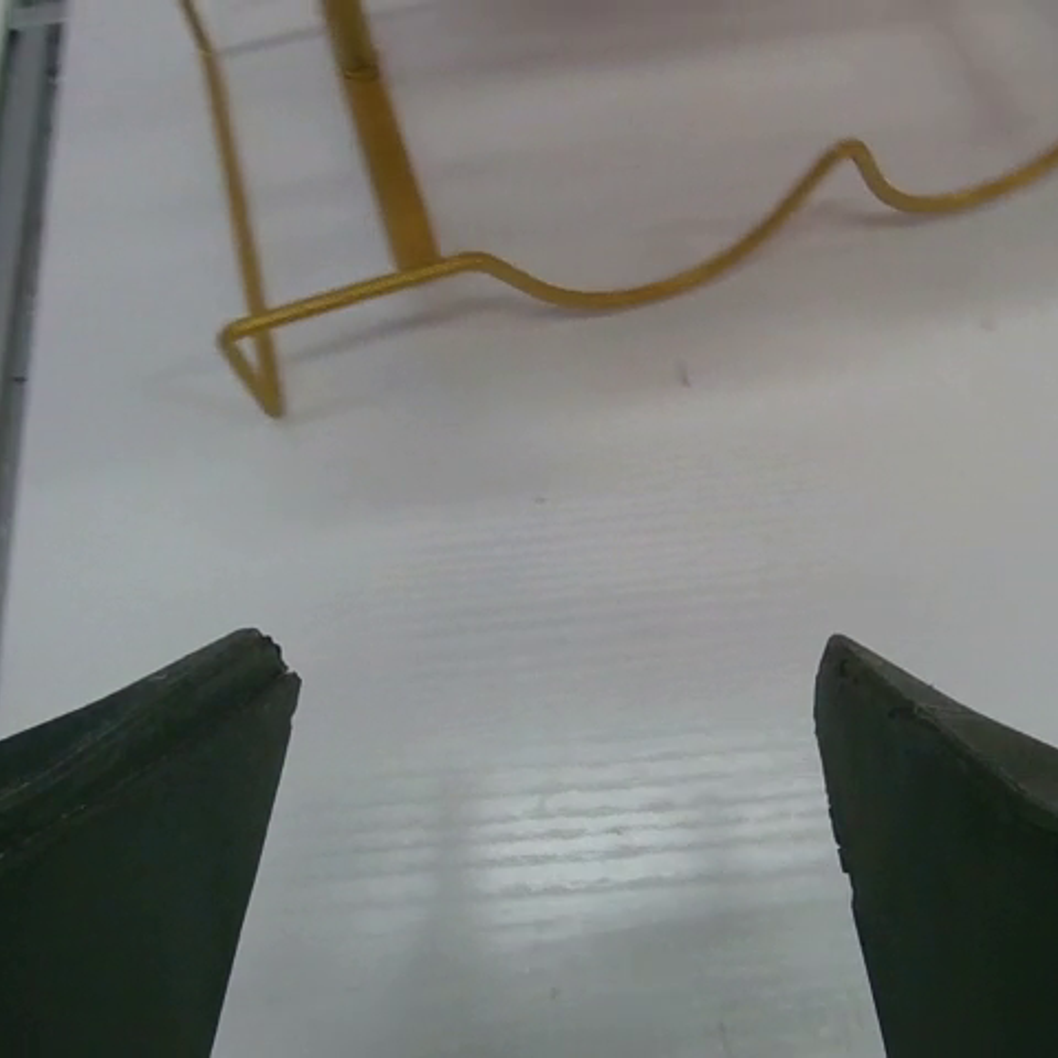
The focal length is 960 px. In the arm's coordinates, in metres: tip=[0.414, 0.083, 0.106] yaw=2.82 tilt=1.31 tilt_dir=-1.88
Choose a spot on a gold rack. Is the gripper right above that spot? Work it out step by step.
Gold rack: pixel (411, 247)
Where the gripper would land: (579, 764)
Gap right in the picture ≈ -0.042 m
Gap up in the picture ≈ 0.121 m
Picture right, in the arm's axes = (cos(yaw), sin(yaw)) = (cos(2.82), sin(2.82)) = (-0.949, 0.316)
Picture up, in the arm's axes = (-sin(yaw), cos(yaw)) = (-0.316, -0.949)
Move = gap right * picture right + gap up * picture up = -0.042 * (-0.949, 0.316) + 0.121 * (-0.316, -0.949) = (0.002, -0.128) m
Goal = tip + move = (0.414, 0.083) + (0.002, -0.128) = (0.416, -0.045) m
Length of the move = sqrt(0.002^2 + (-0.128)^2) = 0.128 m
Lined up (within 0.02 m)? 0.128 >= 0.02, so no
